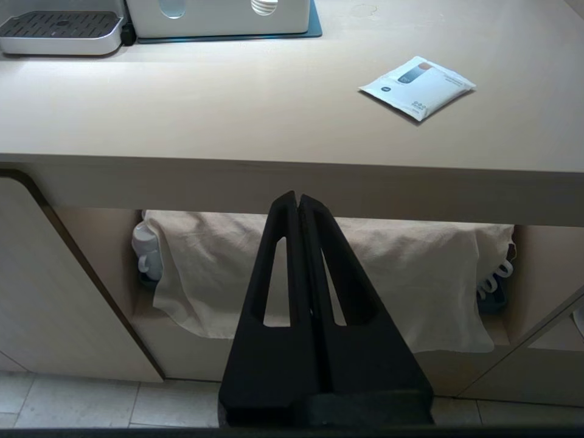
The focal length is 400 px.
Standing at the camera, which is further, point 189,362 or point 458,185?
point 189,362

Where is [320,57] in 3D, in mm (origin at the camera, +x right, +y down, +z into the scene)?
(41, -239, 591)

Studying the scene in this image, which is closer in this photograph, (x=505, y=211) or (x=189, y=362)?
(x=505, y=211)

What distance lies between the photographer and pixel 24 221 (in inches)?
20.90

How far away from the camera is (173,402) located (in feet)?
3.620

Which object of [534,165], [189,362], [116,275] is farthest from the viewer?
[189,362]

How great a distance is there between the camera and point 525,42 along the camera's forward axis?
0.628m

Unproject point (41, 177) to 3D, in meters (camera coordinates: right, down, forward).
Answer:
(-0.320, -0.052, 0.479)

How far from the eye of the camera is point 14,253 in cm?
60.2

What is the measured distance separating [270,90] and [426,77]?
212mm

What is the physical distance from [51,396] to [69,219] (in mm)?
829

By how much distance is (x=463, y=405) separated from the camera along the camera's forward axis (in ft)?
3.728

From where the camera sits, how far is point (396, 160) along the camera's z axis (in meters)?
0.450

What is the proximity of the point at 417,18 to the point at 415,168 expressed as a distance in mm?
369

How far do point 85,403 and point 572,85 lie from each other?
132.1 centimetres

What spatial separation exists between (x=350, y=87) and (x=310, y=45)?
129mm

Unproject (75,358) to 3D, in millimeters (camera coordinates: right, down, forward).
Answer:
(-562, 360, 973)

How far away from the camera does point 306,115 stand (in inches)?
19.62

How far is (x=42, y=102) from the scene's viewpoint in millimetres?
508

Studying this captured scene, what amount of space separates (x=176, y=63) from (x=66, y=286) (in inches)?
17.06

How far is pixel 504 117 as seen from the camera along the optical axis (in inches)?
19.96

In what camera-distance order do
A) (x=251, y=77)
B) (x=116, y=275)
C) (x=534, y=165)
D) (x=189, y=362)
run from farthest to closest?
(x=189, y=362) > (x=116, y=275) > (x=251, y=77) > (x=534, y=165)

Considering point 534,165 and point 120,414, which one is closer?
point 534,165
